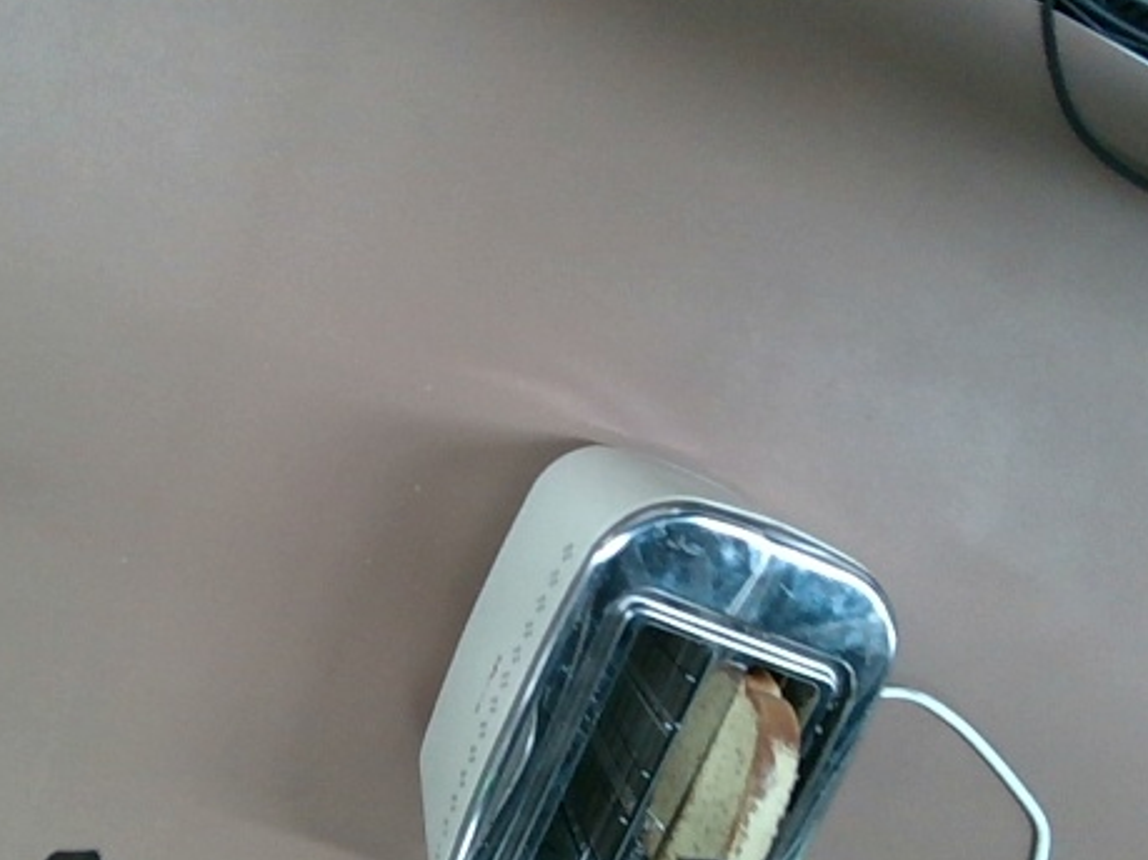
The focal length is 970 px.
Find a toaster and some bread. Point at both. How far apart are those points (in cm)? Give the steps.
Toaster: at (636, 583), depth ≈ 40.1 cm
Bread: at (731, 766), depth ≈ 40.0 cm
Gap in the image plane ≈ 8.5 cm
Depth gap = 40.1 - 40.0 = 0.1 cm
Total distance = √(gap in the image plane² + depth gap²) = √(8.5² + 0.1²) = 8.5 cm
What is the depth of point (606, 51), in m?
0.52
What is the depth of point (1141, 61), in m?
0.55
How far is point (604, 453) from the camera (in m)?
0.54
